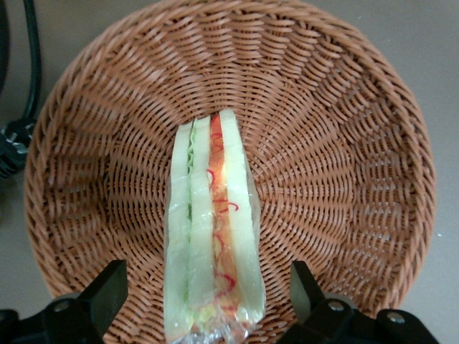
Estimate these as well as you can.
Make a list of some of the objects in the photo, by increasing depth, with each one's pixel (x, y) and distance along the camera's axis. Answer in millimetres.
wrapped sandwich: [214, 289]; 133 mm
brown wicker basket: [337, 146]; 235 mm

